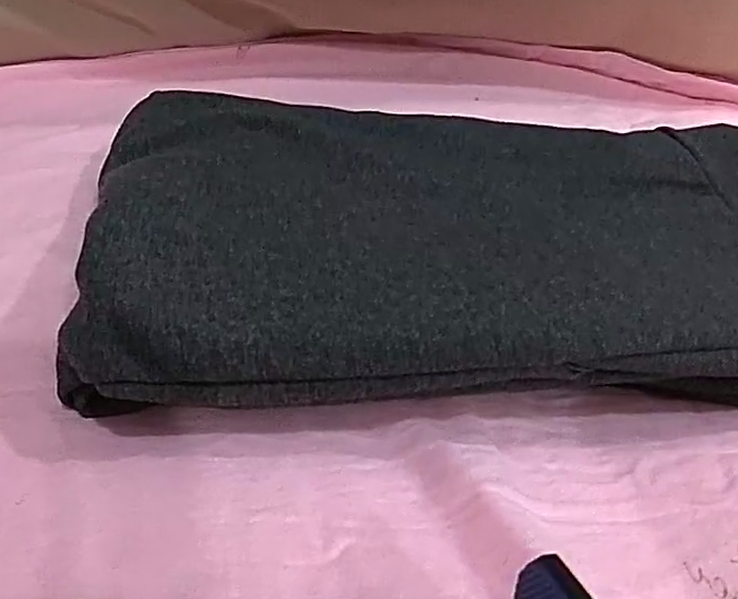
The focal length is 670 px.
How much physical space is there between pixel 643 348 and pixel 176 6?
11.63 inches

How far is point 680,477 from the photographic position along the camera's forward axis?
19.1 cm

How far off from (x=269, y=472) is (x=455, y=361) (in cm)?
6.0

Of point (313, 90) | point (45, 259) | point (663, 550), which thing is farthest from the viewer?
point (313, 90)

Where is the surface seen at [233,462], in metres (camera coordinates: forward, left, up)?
(0.180, 0.037, -0.045)

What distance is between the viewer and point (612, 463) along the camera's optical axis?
194 millimetres

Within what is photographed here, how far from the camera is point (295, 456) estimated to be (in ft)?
0.605

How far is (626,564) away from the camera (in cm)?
16.5

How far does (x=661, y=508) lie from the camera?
7.14 inches

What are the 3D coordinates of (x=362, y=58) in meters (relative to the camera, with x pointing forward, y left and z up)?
(0.379, -0.001, 0.142)

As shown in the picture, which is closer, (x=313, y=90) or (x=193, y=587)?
(x=193, y=587)

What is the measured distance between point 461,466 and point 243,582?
7.1cm

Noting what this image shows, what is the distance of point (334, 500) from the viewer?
17.4 centimetres

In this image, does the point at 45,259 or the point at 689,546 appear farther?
the point at 45,259

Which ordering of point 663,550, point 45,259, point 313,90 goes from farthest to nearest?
point 313,90 > point 45,259 > point 663,550

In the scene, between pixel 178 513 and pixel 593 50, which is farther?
pixel 593 50

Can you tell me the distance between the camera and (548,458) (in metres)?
0.193

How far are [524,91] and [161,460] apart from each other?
320 mm

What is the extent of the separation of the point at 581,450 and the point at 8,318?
20.3cm

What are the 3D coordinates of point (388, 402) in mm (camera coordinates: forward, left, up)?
(203, -6, -31)

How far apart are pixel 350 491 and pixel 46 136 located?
0.267m

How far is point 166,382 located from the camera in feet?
0.529

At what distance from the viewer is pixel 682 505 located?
0.183 m
